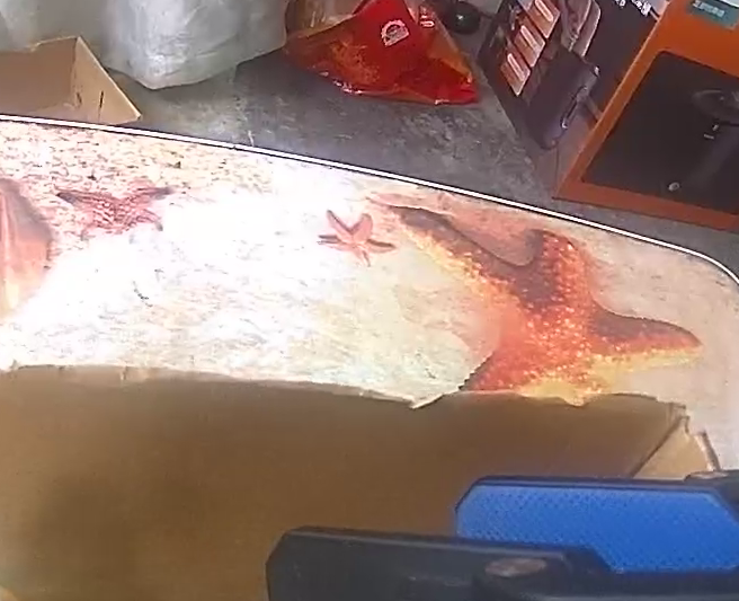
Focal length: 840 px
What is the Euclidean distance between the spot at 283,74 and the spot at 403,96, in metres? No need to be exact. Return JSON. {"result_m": 0.2}
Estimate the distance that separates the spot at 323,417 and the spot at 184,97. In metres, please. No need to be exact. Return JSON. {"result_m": 1.2}
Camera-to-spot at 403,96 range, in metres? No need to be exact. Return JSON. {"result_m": 1.4}
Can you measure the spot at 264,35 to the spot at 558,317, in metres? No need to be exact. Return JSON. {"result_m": 1.0}
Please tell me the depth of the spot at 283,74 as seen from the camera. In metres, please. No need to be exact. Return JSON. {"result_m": 1.3}
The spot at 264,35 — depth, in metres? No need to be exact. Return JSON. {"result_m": 1.2}
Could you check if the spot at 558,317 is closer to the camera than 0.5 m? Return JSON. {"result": true}
